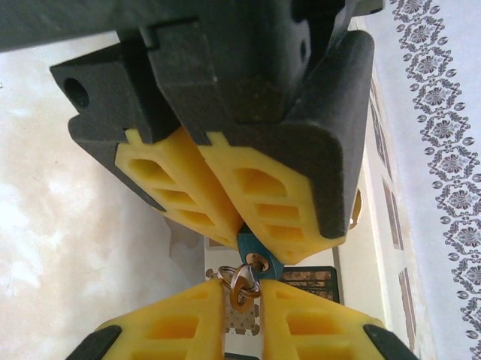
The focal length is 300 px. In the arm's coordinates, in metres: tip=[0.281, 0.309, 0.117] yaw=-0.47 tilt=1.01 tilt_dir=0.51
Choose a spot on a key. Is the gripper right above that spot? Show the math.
Key: pixel (244, 289)
Where the gripper would land: (242, 294)
Offset right in the picture ≈ 0.001 m
Offset up in the picture ≈ 0.002 m
Picture right, in the arm's axes = (cos(yaw), sin(yaw)) = (cos(-0.47), sin(-0.47)) = (0.892, -0.453)
Picture up, in the arm's axes = (-sin(yaw), cos(yaw)) = (0.453, 0.892)
Move = offset right · picture right + offset up · picture up = 0.001 · (0.892, -0.453) + 0.002 · (0.453, 0.892) = (0.002, 0.001) m
Target = tip + move = (0.281, 0.309) + (0.002, 0.001) = (0.283, 0.310) m
Distance to move = √(0.002² + 0.001²) = 0.002 m
Lined up (within 0.02 m)? 0.002 < 0.02, so yes
